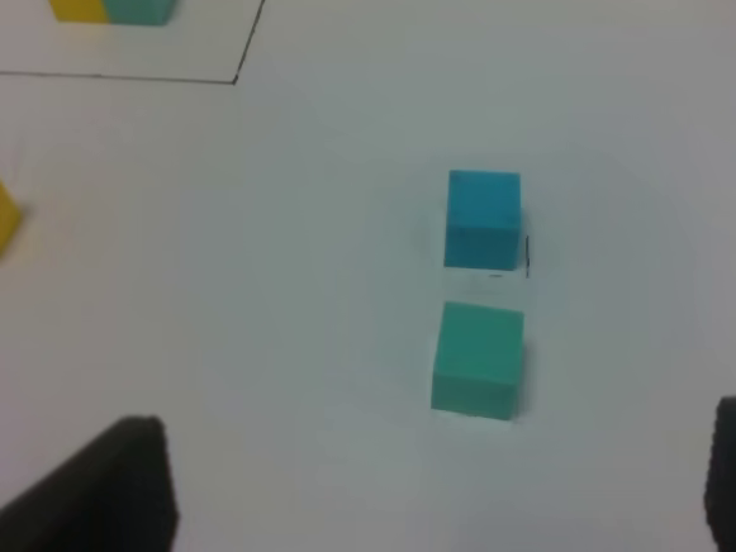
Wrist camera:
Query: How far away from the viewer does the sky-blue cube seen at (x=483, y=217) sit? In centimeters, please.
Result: Roughly 41.8 centimeters.
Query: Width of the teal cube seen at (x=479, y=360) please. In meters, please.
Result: Roughly 0.041 meters.
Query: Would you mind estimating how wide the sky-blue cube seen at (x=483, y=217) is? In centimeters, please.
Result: Roughly 4.0 centimeters.
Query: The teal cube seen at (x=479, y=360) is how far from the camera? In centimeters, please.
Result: Roughly 36.5 centimeters.
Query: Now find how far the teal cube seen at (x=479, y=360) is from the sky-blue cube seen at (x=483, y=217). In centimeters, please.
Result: Roughly 8.8 centimeters.
